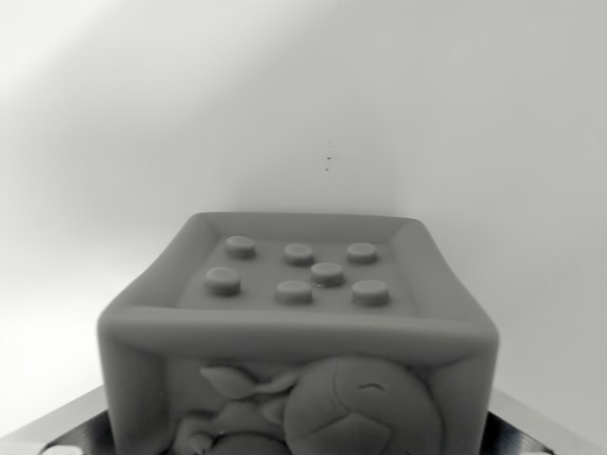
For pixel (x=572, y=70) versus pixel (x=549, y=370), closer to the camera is pixel (x=572, y=70).
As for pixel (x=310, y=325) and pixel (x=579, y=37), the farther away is pixel (x=579, y=37).
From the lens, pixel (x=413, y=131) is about 0.117 metres away.
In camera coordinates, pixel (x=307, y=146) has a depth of 0.118 metres.
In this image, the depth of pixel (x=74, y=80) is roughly 0.114 metres.
